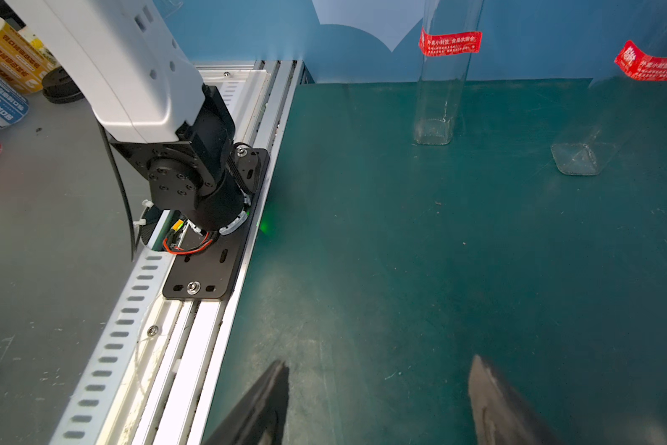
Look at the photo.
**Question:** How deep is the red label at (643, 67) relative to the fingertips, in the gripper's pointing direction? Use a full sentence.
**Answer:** In the gripper's forward direction, the gap from the tips to the red label at (643, 67) measures 23.1 cm.

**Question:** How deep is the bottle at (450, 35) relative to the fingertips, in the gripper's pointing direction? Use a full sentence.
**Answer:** In the gripper's forward direction, the gap from the tips to the bottle at (450, 35) measures 27.7 cm.

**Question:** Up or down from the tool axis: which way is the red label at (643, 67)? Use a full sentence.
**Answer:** To aim directly at the red label at (643, 67), the end effector must shift, in its own frame, up.

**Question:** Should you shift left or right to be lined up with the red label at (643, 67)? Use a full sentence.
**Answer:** The red label at (643, 67) lies to the gripper's right.

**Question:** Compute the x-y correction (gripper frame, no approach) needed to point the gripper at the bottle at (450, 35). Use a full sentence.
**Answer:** To line the gripper up with the bottle at (450, 35) in its own frame, it should move 7.6 cm right and 11.5 cm up.

